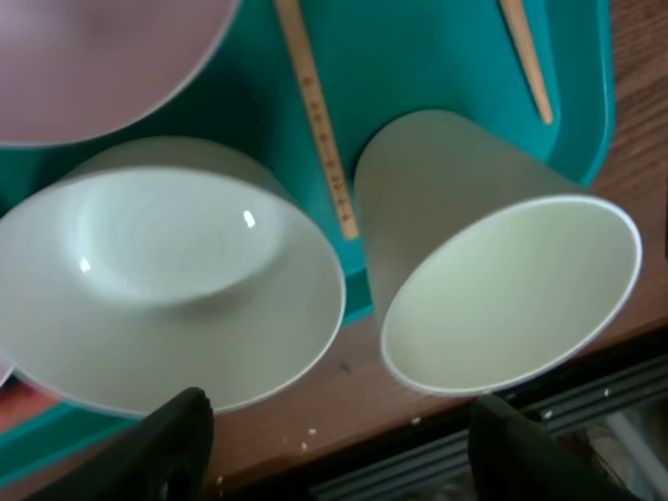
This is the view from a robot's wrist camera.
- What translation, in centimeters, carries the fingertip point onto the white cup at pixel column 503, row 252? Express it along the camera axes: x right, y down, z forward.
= [5.6, -3.3, 6.0]
